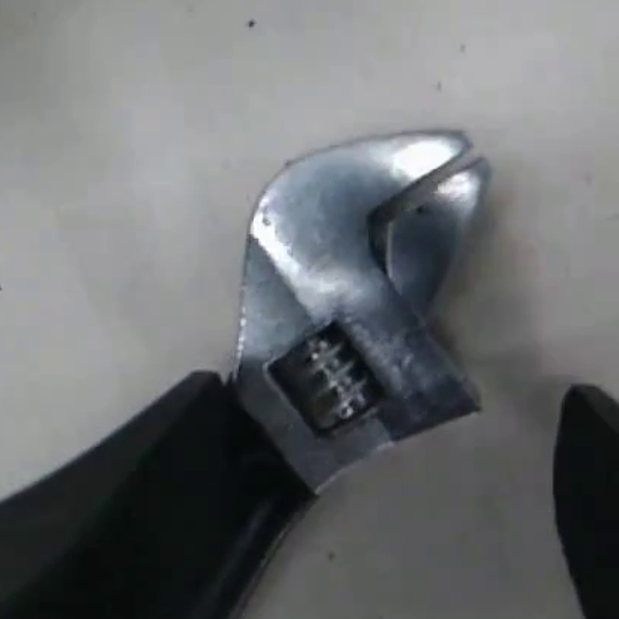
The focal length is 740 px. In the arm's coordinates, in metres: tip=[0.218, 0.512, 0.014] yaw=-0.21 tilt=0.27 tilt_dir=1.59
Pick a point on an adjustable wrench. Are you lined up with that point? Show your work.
Adjustable wrench: at (349, 308)
Spot straight below the gripper: (385, 456)
Gap right in the image ≈ -0.006 m
Gap up in the image ≈ 0.024 m
Image right, in the arm's axes = (cos(yaw), sin(yaw)) = (cos(-0.21), sin(-0.21)) = (0.978, -0.208)
Image up, in the arm's axes = (-sin(yaw), cos(yaw)) = (0.208, 0.978)
Move = gap right × image right + gap up × image up = -0.006 × (0.978, -0.208) + 0.024 × (0.208, 0.978) = (-0.001, 0.025) m
New position = tip + move = (0.218, 0.512) + (-0.001, 0.025) = (0.217, 0.537) m
Distance to move = √((-0.001)² + 0.025²) = 0.025 m
Lined up (within 0.02 m)? 0.025 ≥ 0.02, so no
